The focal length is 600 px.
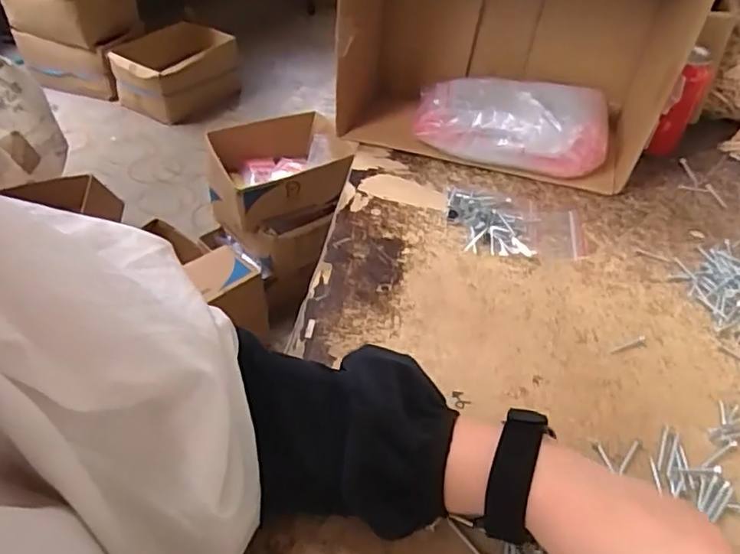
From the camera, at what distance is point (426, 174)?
643 mm

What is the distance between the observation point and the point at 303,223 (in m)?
1.465

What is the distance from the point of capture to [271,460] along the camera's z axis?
1.064 feet

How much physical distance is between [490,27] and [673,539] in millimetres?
589

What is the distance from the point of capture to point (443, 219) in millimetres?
585

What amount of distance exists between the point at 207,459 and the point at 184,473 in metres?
0.015

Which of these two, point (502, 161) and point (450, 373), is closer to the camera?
point (450, 373)

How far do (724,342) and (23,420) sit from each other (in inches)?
19.60

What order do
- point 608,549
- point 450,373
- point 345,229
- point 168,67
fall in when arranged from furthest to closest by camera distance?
point 168,67, point 345,229, point 450,373, point 608,549

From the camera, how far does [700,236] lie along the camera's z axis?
591mm

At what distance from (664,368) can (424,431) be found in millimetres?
253

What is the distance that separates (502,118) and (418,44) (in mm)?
245

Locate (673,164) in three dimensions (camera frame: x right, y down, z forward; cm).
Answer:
(35.2, -13.0, 69.0)

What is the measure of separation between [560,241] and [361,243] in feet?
0.618

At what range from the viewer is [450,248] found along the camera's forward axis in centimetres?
55.9

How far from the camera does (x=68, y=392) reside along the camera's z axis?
0.836ft

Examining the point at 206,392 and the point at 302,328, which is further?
the point at 302,328

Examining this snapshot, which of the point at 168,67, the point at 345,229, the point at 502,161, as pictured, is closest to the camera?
the point at 345,229

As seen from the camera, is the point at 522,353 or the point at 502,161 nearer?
the point at 522,353

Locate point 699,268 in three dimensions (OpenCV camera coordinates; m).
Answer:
(0.305, -0.008, 0.553)

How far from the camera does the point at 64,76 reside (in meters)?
2.293

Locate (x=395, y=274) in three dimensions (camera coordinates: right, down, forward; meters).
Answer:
(0.023, -0.002, 0.527)

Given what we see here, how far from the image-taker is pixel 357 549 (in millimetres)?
353
